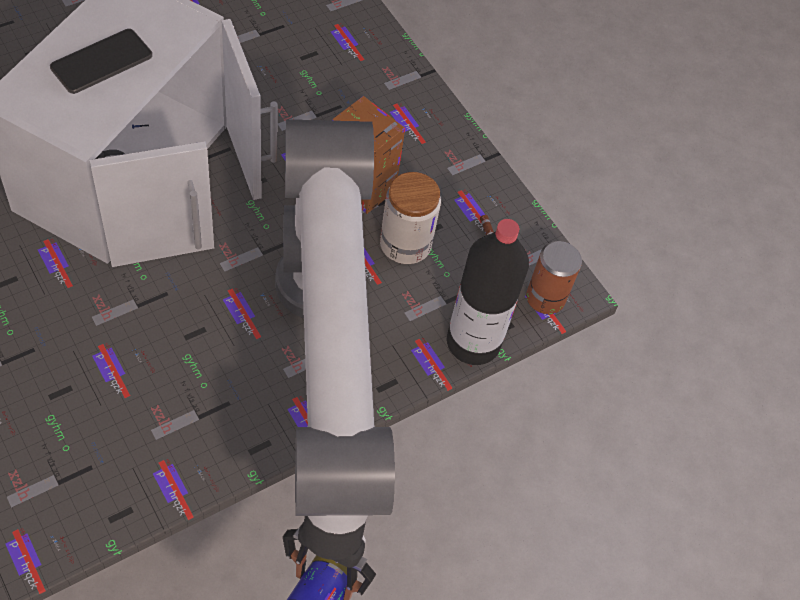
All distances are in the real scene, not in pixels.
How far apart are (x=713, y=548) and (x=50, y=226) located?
1.518 meters

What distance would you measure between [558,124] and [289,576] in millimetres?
1405

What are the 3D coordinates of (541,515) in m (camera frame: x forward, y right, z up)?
(2.449, 0.302, -0.461)

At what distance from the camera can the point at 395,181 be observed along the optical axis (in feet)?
5.885

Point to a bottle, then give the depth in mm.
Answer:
[488, 295], 1629 mm

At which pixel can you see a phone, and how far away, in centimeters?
[100,61], 170.6 centimeters

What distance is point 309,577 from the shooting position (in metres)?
1.482

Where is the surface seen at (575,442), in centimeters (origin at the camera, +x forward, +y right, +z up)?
(254.8, 39.0, -31.7)

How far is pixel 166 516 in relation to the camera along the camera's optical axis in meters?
1.623

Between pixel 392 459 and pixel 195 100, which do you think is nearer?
pixel 392 459

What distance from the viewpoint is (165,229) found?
5.855 feet

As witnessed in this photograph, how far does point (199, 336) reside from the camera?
178.1 centimetres

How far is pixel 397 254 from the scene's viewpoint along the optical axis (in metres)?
1.864

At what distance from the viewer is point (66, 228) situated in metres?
1.813

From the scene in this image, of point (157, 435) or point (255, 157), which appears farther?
point (255, 157)

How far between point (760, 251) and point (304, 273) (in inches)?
70.56

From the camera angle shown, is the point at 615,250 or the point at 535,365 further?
the point at 615,250

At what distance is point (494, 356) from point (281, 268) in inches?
14.36

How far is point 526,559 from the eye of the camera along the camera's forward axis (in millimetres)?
2394
